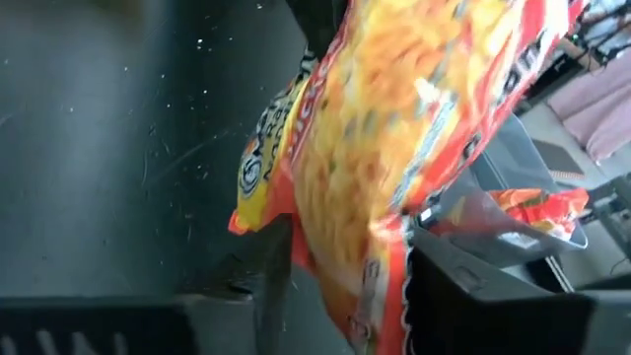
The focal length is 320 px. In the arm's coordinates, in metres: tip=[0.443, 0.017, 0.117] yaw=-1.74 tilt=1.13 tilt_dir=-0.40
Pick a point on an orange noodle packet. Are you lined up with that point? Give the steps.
Orange noodle packet: at (382, 121)
Where the gripper would land if lowered straight down: (343, 231)
Offset right in the picture ≈ -0.019 m, after correcting for the viewing angle (in raw pixels, the point is right of the landing spot)
Offset up in the picture ≈ -0.004 m
Picture right, in the arm's axes = (cos(yaw), sin(yaw)) = (cos(-1.74), sin(-1.74)) = (-0.168, -0.986)
Picture up, in the arm's axes = (-sin(yaw), cos(yaw)) = (0.986, -0.168)
Move = offset right × picture right + offset up × picture up = -0.019 × (-0.168, -0.986) + (-0.004) × (0.986, -0.168) = (-0.001, 0.019) m
Goal = tip + move = (0.443, 0.017) + (-0.001, 0.019) = (0.442, 0.036) m
Length of the move = √((-0.001)² + 0.019²) = 0.019 m
Lined up (within 0.02 m)? 0.019 < 0.02, so yes
